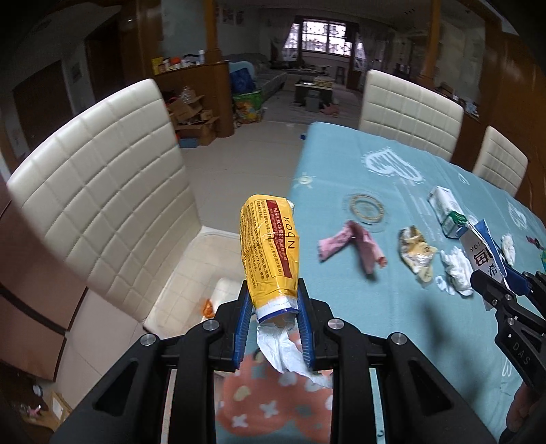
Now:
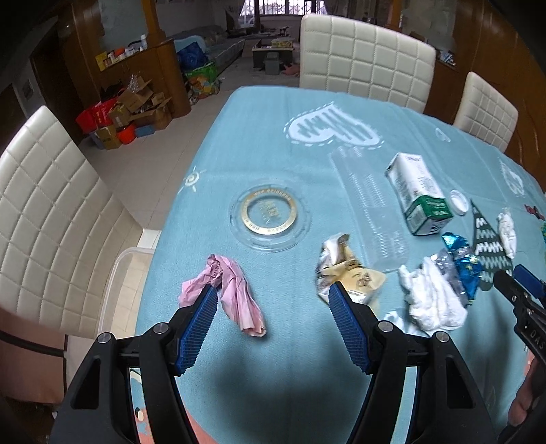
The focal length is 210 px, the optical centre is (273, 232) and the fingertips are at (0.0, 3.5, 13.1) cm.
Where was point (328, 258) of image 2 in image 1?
[407, 233]
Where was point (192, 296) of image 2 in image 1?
[332, 247]
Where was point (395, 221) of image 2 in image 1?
[437, 224]
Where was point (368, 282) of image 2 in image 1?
[429, 249]
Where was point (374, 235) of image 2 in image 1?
[427, 228]
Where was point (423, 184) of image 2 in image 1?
[452, 205]
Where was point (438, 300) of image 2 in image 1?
[465, 268]
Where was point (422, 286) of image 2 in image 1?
[455, 259]
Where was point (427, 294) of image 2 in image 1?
[459, 263]
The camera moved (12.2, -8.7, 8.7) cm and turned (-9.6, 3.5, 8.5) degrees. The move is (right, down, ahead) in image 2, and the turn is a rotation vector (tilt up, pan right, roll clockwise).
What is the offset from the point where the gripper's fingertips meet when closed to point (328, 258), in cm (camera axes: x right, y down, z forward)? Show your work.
In image 1: (407, 233)
Lens distortion: noticeable, but triangulation still works here
With the camera's turn undone = (407, 233) rotated by (9.6, -3.5, -8.5) degrees = (388, 179)
Disparity in y = 179 - 258 = -79 px
Pixels from centre = 179 - 232 = -53 px
Depth = (focal length * move down - pixels from centre * move ahead) / disparity = (210 * (-8.7) - (-53) * 8.7) / (-79) = (-1827 - (-461.1)) / (-79) = -1365.9 / (-79) = 17.3 cm
Right of the camera: about 4.7 cm
Down from the camera: about 2.2 cm
From the fingertips = (right, down, depth) - fingertips = (4.7, 2.2, 17.3) - (0.0, 3.5, 13.1) = (4.7, -1.3, 4.2) cm
Between the fingers? no
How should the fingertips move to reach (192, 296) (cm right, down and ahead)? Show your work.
In image 1: (332, 247)
Lens distortion: too large to triangulate
Estimated depth: about 16.2 cm
Right of the camera: about -6.8 cm
Down from the camera: about 5.5 cm
From the fingertips = (right, down, depth) - fingertips = (-6.8, 5.5, 16.2) - (0.0, 3.5, 13.1) = (-6.8, 2.0, 3.1) cm
Between the fingers? no
